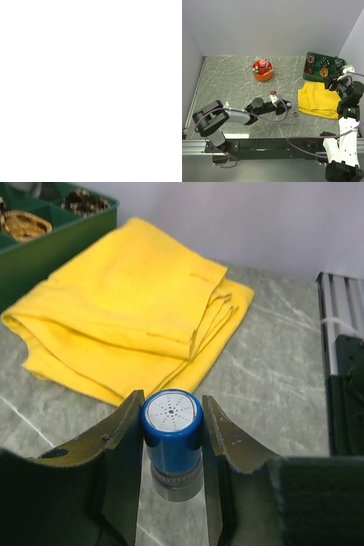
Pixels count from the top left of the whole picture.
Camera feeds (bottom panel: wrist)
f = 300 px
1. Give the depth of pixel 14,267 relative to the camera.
39 centimeters
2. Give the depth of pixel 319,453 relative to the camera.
31 centimeters
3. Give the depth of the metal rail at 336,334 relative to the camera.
44 centimeters
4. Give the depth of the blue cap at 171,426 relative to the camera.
10 centimeters
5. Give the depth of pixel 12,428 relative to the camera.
30 centimeters
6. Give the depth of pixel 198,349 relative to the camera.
37 centimeters
